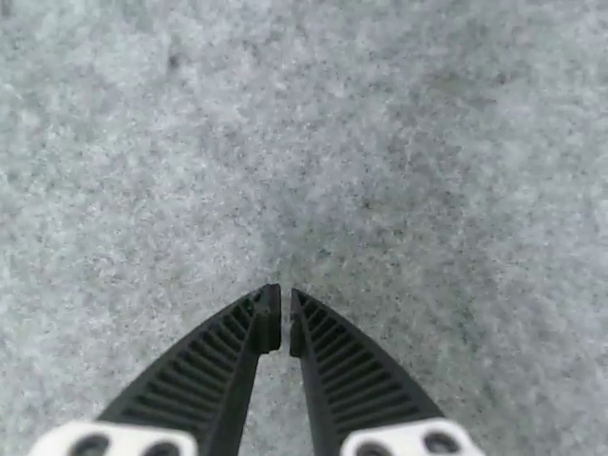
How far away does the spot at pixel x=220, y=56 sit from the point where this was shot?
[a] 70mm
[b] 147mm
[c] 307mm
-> [b]
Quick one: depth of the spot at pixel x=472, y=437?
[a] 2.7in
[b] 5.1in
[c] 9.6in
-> [b]
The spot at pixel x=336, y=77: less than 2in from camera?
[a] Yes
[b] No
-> [b]
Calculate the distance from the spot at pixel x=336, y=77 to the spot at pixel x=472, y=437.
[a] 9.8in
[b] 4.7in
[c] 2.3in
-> [b]
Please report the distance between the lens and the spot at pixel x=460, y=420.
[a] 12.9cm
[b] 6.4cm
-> [a]
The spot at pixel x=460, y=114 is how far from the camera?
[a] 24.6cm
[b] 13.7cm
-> [b]
